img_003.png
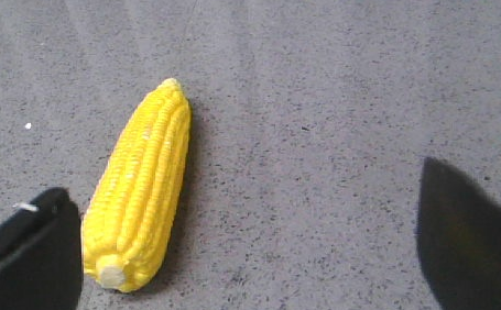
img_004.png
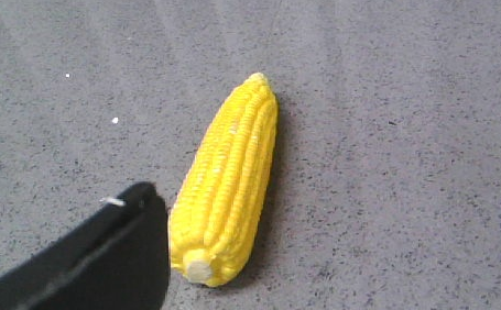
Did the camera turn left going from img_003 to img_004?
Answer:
yes
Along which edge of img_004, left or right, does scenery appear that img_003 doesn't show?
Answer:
left
